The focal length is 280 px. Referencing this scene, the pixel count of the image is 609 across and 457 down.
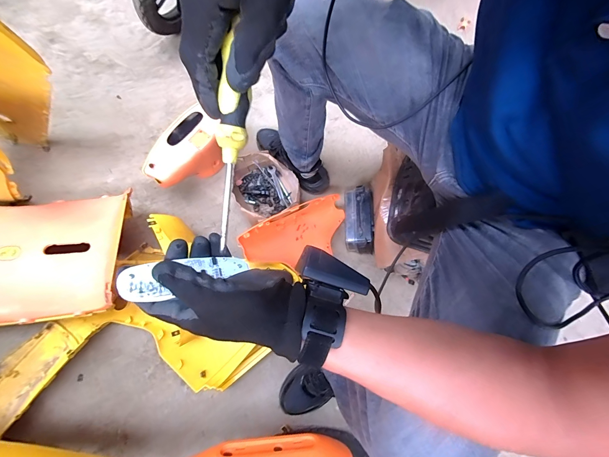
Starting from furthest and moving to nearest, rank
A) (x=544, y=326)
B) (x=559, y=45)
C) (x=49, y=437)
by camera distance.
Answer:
(x=49, y=437) > (x=544, y=326) > (x=559, y=45)

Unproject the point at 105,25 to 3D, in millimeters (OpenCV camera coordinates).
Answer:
(-758, -776, 1065)

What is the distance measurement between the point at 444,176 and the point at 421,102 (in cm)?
11.8

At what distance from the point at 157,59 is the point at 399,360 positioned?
1.225m

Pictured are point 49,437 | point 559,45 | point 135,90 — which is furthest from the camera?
point 135,90

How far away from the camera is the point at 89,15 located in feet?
3.533

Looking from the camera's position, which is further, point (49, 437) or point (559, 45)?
point (49, 437)

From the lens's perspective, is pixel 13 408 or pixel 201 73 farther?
pixel 13 408

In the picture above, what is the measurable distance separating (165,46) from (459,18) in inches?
43.01

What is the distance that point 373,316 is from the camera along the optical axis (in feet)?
0.820

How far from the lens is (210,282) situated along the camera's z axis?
0.223 metres

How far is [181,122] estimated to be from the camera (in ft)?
2.428

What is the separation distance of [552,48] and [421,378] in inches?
10.20

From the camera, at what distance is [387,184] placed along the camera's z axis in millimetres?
667

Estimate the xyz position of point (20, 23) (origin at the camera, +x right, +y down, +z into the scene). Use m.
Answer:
(-1.085, -0.784, 1.065)

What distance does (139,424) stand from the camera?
2.194 feet

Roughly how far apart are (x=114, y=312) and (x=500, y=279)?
0.811m

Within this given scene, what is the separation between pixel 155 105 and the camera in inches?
37.34

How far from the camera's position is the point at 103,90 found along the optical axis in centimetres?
95.6

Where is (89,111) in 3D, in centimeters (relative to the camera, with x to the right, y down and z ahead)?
(-72.2, -39.3, 93.8)

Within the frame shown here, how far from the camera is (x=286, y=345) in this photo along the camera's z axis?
221 millimetres

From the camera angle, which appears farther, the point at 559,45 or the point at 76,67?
the point at 76,67

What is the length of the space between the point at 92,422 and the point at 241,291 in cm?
75.8
